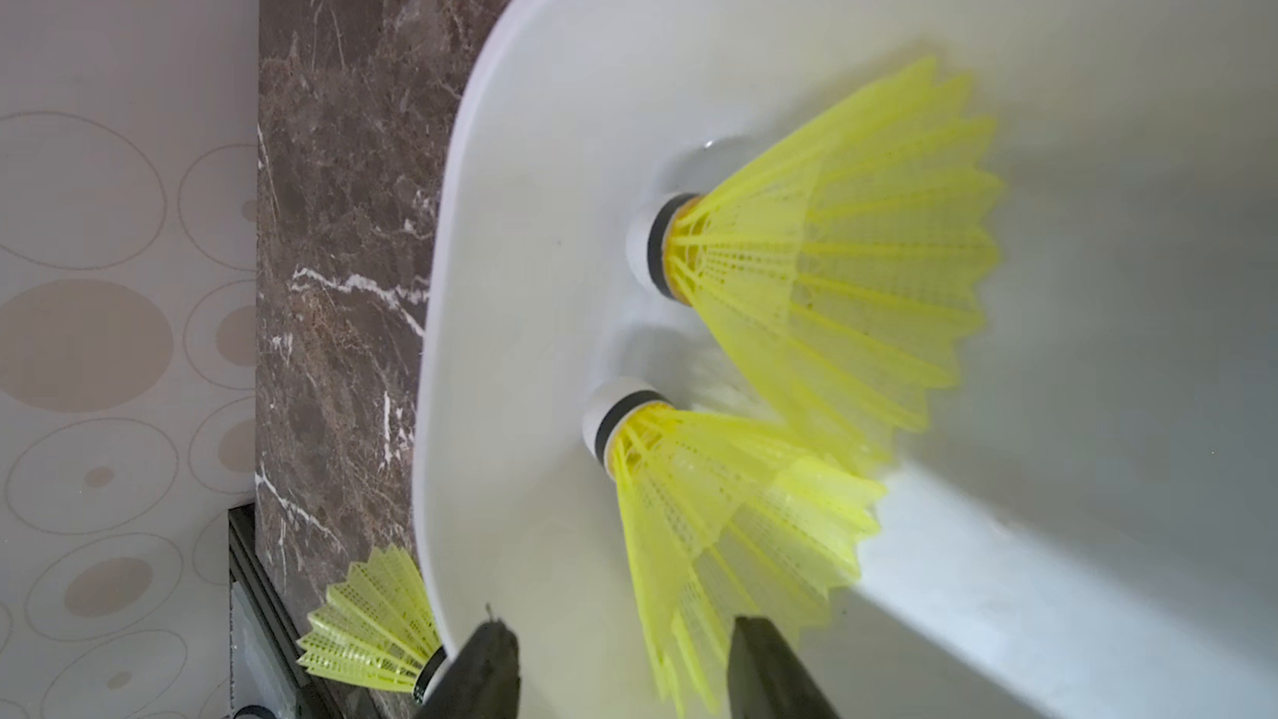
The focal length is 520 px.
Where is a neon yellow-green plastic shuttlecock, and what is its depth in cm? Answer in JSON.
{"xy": [371, 641], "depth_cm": 24.1}
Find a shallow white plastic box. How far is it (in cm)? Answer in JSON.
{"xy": [1097, 638], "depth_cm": 10.2}
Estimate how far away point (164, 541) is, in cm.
50.2
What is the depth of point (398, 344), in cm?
27.8
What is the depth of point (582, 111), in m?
0.121
